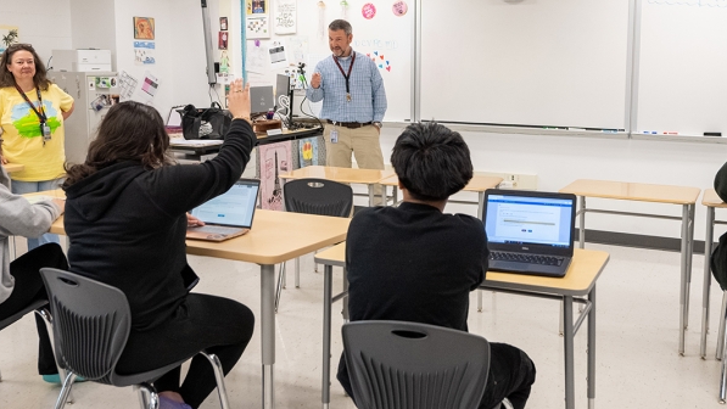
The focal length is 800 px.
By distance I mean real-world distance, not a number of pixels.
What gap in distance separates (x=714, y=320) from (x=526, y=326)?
41.5 inches

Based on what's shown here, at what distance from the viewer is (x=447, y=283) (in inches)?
79.0

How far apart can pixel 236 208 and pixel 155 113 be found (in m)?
0.57

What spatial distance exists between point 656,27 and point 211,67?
4.07 metres

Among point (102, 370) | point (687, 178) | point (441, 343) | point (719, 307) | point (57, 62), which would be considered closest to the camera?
point (441, 343)

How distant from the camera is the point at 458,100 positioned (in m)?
6.56

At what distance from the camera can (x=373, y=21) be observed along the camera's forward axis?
6.84 m

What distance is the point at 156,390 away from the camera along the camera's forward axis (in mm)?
2725

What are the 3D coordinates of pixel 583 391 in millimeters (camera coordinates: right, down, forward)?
(939, 796, 3347)

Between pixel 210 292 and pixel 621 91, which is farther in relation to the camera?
pixel 621 91

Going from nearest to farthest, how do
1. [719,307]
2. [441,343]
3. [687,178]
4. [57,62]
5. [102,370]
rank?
[441,343]
[102,370]
[719,307]
[687,178]
[57,62]

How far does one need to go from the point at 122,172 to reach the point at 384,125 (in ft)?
15.2

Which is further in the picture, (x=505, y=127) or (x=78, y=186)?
(x=505, y=127)

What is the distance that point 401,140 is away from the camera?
2.16 metres

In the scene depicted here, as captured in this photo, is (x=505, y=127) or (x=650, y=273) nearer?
(x=650, y=273)

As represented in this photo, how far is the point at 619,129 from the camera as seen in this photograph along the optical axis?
19.5 feet

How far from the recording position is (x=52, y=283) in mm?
2425

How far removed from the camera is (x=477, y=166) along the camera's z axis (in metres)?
6.64

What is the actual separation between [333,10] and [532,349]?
13.6 ft

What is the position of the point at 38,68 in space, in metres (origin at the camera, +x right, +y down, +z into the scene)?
(-1.86, -0.78, 4.69)

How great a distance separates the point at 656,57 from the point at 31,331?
4484 mm

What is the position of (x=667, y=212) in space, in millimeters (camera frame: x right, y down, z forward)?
(2293, 59, 5898)

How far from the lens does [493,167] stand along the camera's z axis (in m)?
6.55
